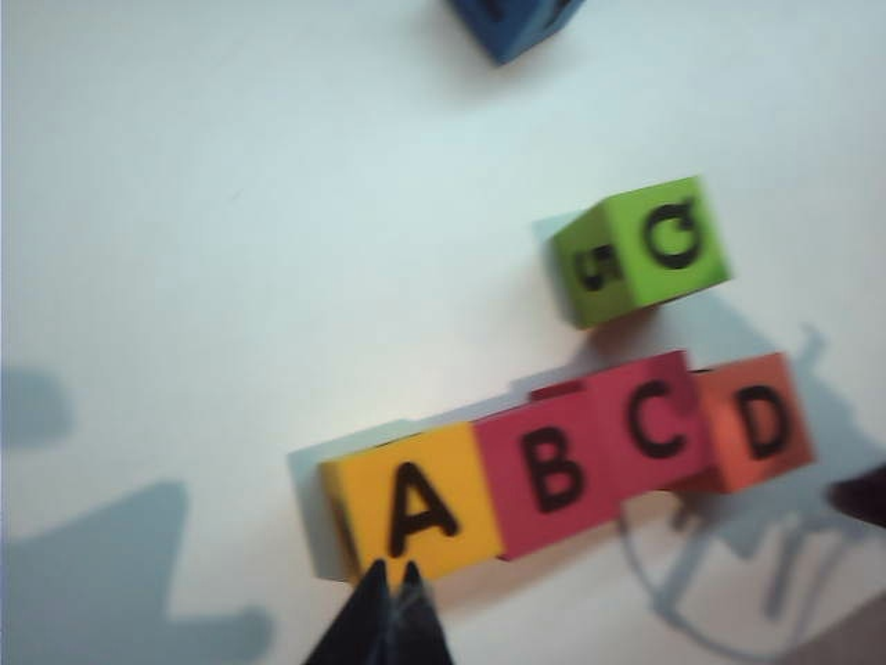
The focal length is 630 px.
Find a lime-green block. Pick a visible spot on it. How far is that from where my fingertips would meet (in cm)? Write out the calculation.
Where the fingertips would meet: at (393, 586), depth: about 9.5 cm
Lime-green block: at (640, 251), depth: about 26.7 cm
Forward = object depth - fingertip depth = 26.7 - 9.5 = 17.2 cm
Right of the fingertips: about 8.8 cm
Down from the fingertips: about -7.3 cm
Distance = sqrt(forward^2 + right^2 + down^2) = sqrt(17.2^2 + 8.8^2 + (-7.3)^2) = 20.7 cm
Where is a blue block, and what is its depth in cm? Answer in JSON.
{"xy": [511, 21], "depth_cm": 29.1}
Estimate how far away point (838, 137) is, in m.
0.39
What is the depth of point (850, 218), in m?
0.38
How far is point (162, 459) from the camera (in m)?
0.24
